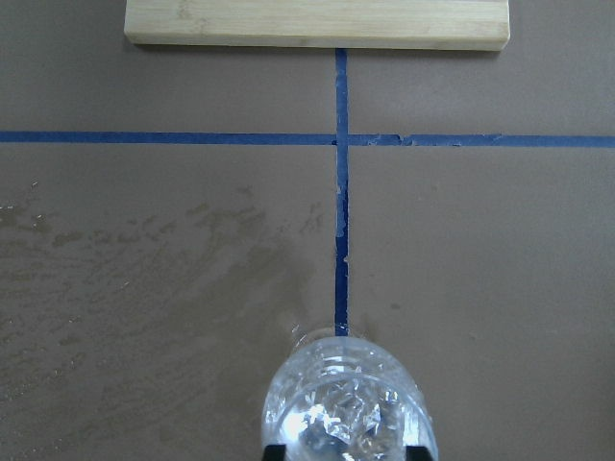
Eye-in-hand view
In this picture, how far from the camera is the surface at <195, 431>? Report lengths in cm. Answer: It's about 35.2 cm away.
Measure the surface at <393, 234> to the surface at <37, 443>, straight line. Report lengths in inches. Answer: It comes to 13.0 in.
